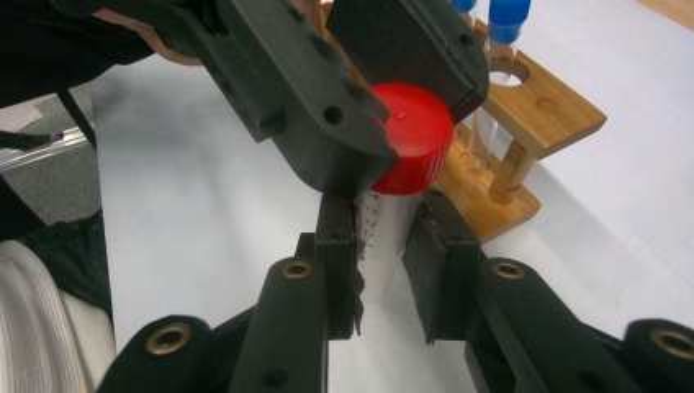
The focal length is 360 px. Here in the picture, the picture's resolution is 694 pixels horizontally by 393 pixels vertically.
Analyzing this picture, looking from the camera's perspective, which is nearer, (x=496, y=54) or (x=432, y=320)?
(x=432, y=320)

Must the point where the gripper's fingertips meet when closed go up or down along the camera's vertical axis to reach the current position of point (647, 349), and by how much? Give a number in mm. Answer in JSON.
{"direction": "down", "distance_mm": 17}

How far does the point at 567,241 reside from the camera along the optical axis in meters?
0.213

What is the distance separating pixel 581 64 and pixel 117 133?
38.8cm

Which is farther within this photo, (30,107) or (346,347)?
(30,107)

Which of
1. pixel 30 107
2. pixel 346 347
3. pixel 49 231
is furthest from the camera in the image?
pixel 30 107

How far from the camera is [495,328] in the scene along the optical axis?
0.062 m

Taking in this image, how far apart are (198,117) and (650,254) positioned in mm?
323

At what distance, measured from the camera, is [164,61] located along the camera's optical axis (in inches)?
13.07

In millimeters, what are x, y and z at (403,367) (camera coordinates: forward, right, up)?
(180, 29, -87)

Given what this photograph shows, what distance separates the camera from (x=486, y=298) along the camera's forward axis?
6.6 cm

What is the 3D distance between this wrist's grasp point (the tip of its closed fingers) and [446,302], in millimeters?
40

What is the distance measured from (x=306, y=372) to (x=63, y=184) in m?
1.400

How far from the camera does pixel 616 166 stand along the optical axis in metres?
0.240

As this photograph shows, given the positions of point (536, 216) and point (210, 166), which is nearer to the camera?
point (536, 216)

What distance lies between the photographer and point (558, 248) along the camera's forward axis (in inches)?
8.28

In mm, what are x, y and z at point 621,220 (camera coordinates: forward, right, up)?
(218, 170, -15)

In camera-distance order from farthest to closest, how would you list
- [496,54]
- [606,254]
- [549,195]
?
[549,195] → [606,254] → [496,54]

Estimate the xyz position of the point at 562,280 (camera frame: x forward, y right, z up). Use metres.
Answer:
(0.200, 0.122, -0.048)

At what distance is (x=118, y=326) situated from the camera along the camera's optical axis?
0.199 meters

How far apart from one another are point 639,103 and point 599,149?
0.063 metres

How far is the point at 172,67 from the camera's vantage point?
326 millimetres

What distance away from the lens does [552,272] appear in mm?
203

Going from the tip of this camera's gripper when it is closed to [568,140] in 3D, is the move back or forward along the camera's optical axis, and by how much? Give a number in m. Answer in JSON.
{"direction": "forward", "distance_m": 0.037}

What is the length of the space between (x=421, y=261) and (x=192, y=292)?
0.168 m

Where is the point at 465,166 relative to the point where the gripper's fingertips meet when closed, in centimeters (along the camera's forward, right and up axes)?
(11.6, 6.8, 2.6)

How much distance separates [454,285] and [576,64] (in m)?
0.310
